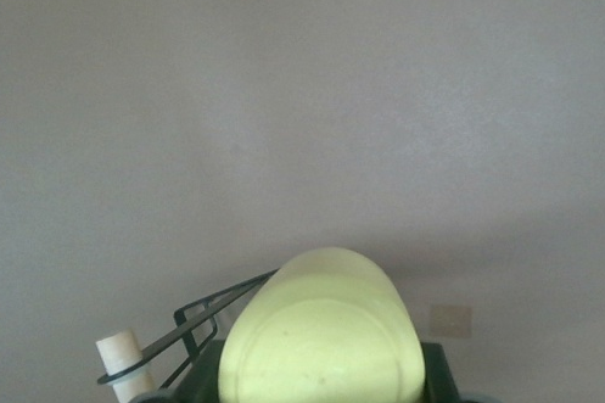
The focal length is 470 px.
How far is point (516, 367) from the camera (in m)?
0.334
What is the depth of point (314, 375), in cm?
11.7
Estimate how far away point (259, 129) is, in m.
0.351
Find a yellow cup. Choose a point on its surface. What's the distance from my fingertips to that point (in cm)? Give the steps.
Where the fingertips would meet: at (328, 364), depth ≈ 16.4 cm
Yellow cup: at (321, 380), depth ≈ 11.7 cm
Forward = object depth - fingertip depth = 11.7 - 16.4 = -4.7 cm
Right of the fingertips ≈ 0.1 cm
Down from the fingertips ≈ -1.3 cm
Total distance = √(forward² + right² + down²) = √((-4.7)² + 0.1² + (-1.3)²) = 4.9 cm
